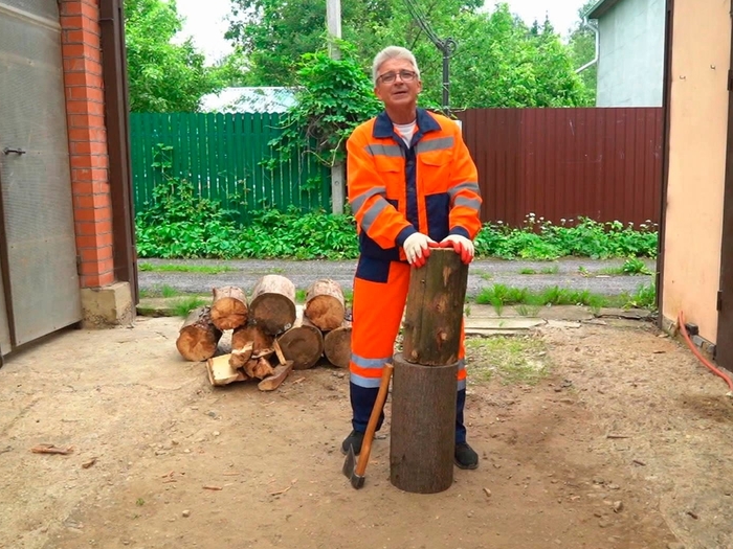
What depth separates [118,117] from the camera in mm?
6394

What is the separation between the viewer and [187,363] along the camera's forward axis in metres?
5.34

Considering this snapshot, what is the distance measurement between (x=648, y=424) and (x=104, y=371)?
352 centimetres

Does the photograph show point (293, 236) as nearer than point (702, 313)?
No

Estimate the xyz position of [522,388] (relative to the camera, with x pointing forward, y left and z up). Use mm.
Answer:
(4843, -1019, -747)

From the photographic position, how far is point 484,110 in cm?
1235

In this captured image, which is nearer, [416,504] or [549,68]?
[416,504]

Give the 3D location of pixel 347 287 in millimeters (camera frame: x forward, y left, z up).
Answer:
(8815, 225, -148)

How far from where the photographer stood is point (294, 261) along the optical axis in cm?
1127

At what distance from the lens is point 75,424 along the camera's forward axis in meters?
4.22

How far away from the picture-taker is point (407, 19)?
2050cm

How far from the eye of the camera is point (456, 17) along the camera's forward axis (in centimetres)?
2164

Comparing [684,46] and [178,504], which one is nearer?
[178,504]

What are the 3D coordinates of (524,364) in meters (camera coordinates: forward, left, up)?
(5.33, -1.14, -0.65)

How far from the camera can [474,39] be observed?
1934 cm

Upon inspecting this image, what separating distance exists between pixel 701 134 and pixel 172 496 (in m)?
4.32

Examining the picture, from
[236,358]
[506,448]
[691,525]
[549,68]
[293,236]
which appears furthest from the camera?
[549,68]

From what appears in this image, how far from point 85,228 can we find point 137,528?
12.0 ft

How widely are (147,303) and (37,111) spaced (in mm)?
2185

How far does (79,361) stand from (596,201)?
30.9 feet

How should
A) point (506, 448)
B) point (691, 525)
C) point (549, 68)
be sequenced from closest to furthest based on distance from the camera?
point (691, 525)
point (506, 448)
point (549, 68)

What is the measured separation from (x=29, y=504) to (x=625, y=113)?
11289mm

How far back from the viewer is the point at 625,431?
403 cm
